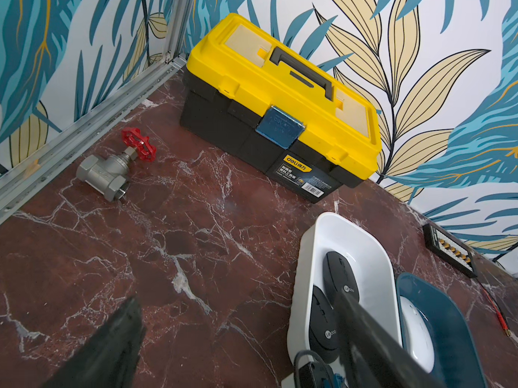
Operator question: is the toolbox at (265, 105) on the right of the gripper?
yes
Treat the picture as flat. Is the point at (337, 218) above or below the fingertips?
above
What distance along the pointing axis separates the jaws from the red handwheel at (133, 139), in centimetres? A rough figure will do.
31 cm
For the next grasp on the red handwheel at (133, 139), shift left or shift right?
left
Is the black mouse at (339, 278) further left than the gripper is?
no
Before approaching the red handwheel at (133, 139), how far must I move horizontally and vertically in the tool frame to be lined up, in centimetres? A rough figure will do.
16 cm left / 6 cm down
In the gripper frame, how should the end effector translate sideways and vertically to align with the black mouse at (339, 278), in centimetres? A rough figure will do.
18 cm right / 27 cm down
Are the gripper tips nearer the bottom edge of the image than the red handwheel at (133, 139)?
yes
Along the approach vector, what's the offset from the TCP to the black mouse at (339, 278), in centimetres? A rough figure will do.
24 cm
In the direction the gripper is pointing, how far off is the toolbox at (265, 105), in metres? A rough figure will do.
0.33 m
